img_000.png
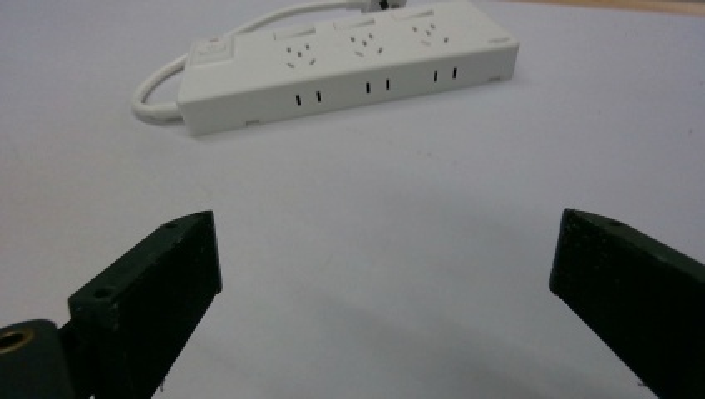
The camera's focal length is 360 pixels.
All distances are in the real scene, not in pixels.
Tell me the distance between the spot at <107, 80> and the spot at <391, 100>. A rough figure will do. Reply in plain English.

The 3D distance between the spot at <107, 80> and the spot at <391, 100> comes to 229 millimeters.

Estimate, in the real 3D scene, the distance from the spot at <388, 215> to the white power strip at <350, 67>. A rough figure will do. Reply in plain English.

Measured point to point, the spot at <388, 215> and the white power strip at <350, 67> are 102 millimeters apart.

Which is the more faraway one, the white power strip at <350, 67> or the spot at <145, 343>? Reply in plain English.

In terms of distance to the camera, between the white power strip at <350, 67> and the spot at <145, 343> the larger belongs to the white power strip at <350, 67>.

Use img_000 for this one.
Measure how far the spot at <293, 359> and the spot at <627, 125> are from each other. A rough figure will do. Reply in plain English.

Measured in 3D, the distance from the spot at <293, 359> to the spot at <627, 125> is 211 millimeters.

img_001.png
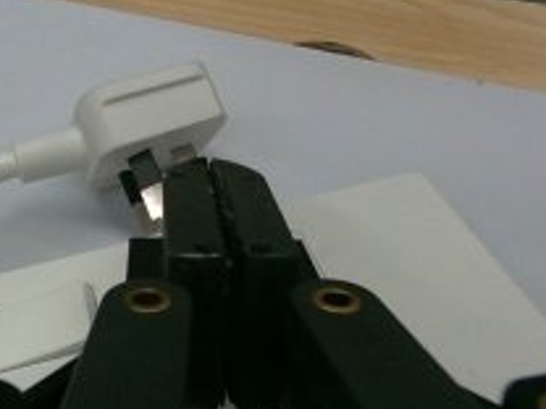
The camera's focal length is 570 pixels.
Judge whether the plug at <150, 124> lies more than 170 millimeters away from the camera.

nope

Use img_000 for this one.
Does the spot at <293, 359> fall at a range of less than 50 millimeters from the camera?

nope

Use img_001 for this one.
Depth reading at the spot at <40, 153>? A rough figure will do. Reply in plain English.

Looking through the camera, the spot at <40, 153> is about 130 millimeters away.

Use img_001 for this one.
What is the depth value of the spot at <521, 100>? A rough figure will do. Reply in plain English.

Looking through the camera, the spot at <521, 100> is about 198 millimeters away.

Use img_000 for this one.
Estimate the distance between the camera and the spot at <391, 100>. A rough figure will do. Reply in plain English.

Along the camera's viewing axis, the spot at <391, 100> is 233 millimeters out.

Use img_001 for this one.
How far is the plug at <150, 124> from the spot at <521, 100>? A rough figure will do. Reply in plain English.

The distance of the plug at <150, 124> from the spot at <521, 100> is about 126 millimeters.

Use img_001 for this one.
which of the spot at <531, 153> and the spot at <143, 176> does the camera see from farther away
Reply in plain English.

Checking the spot at <531, 153> against the spot at <143, 176>, the farther from the camera turns out to be the spot at <531, 153>.

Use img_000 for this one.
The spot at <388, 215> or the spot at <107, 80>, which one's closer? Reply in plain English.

Comparing the spot at <107, 80> with the spot at <388, 215>, the nearer to the camera is the spot at <388, 215>.

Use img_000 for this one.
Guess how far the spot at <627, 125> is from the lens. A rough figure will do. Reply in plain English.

The estimated depth of the spot at <627, 125> from the camera is 198 millimeters.

